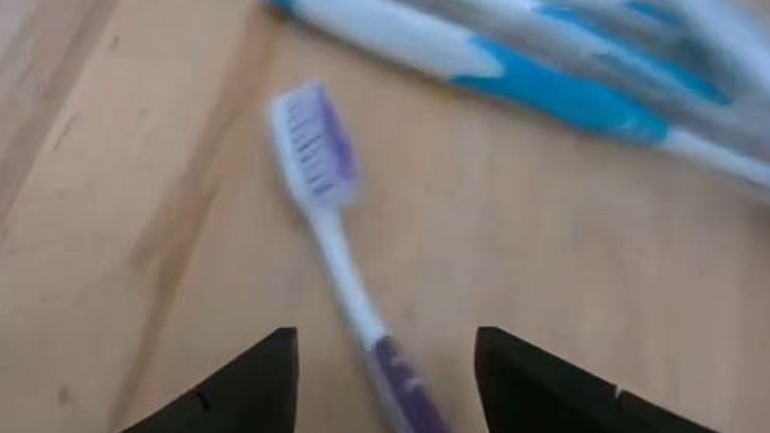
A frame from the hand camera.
Passing an item from the spot of the white toothbrush at 310,135 to the spot of the blue-bristled toothbrush at 563,34, which image direction does it move: right or left?
[A] right
[B] left
Answer: A
Compared with the blue-bristled toothbrush at 563,34, does the white toothbrush at 310,135 have more room between it and the photo's bottom edge?
[A] yes
[B] no
Answer: B
Seen from the camera, would moving rightward make the gripper's sideways miss of the blue-bristled toothbrush at 563,34 worse?
[A] no
[B] yes
Answer: A
